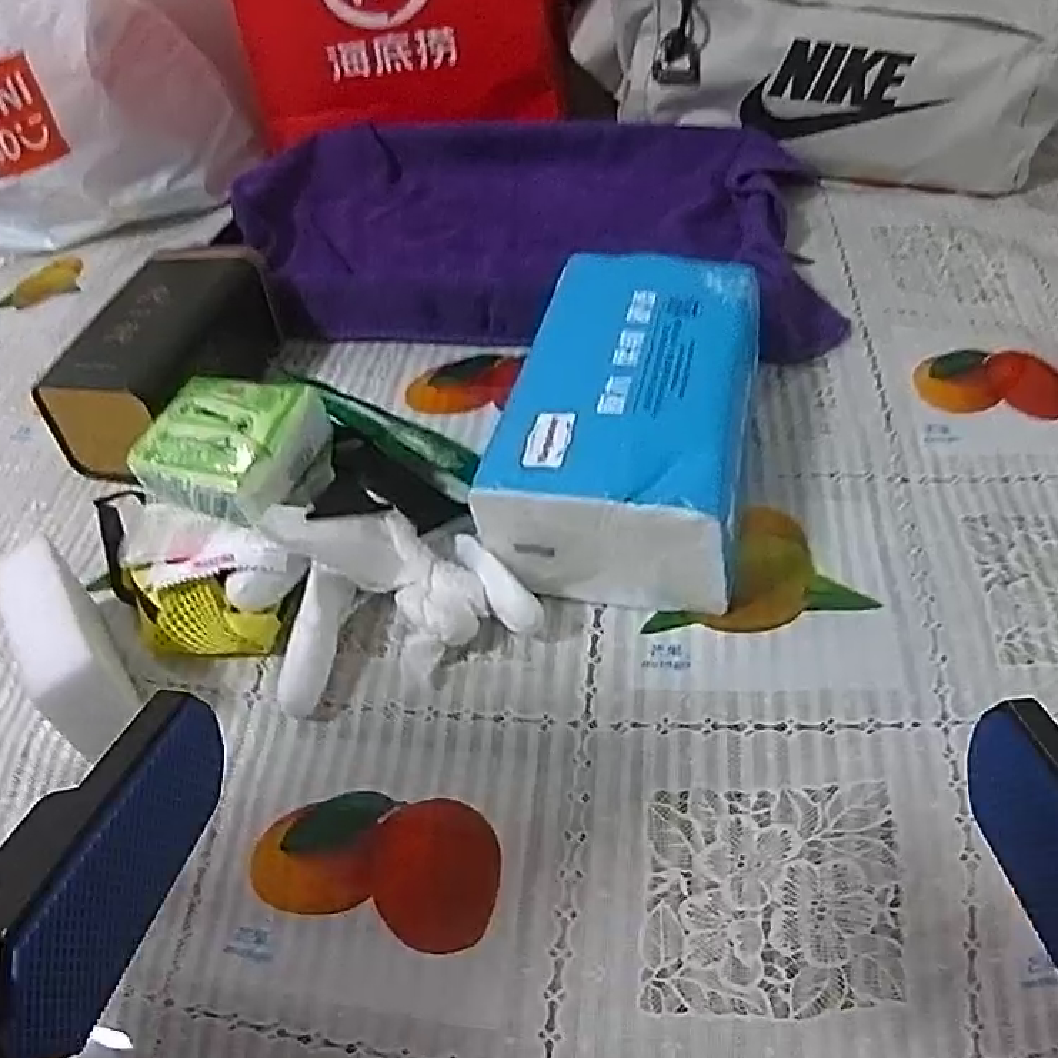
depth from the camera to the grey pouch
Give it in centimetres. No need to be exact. Approximately 51 centimetres.
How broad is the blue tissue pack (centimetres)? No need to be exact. Approximately 9 centimetres.
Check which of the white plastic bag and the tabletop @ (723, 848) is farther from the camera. The white plastic bag.
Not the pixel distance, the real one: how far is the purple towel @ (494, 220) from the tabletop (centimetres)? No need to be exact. Approximately 41 centimetres.
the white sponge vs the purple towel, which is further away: The purple towel.
